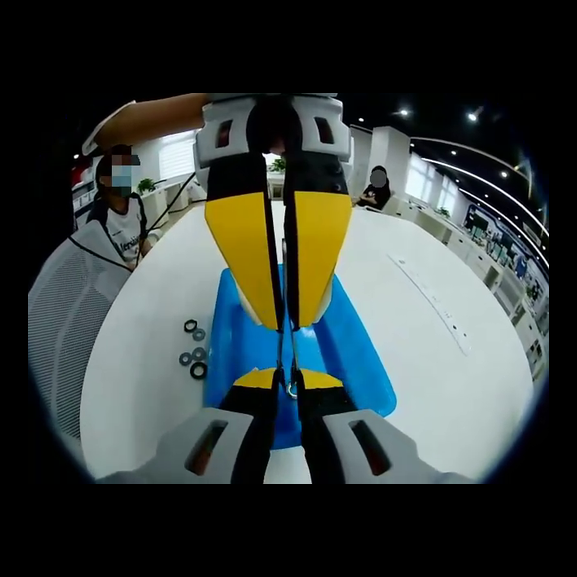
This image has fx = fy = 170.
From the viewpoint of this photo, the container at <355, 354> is 13.3 cm away.
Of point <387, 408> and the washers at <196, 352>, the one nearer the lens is point <387, 408>.
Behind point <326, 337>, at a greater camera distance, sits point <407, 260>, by 18.1 cm.
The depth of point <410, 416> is 10.8 cm.
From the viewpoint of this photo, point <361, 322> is 13.5 cm away.
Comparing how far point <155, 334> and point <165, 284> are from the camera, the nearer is point <155, 334>.
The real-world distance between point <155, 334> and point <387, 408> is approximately 24.0 cm.
